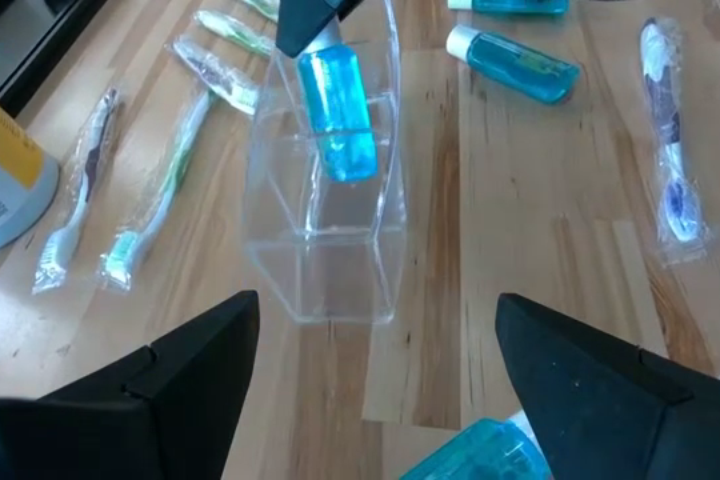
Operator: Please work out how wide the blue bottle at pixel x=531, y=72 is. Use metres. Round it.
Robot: Roughly 0.03 m.
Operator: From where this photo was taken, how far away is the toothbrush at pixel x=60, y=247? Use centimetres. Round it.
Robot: Roughly 29 cm.
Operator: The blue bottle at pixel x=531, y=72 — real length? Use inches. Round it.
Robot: Roughly 4 in.
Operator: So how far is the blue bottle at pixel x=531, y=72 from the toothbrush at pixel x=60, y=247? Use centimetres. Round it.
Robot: Roughly 34 cm.
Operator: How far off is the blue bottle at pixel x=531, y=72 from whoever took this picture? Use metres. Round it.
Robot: Roughly 0.28 m.
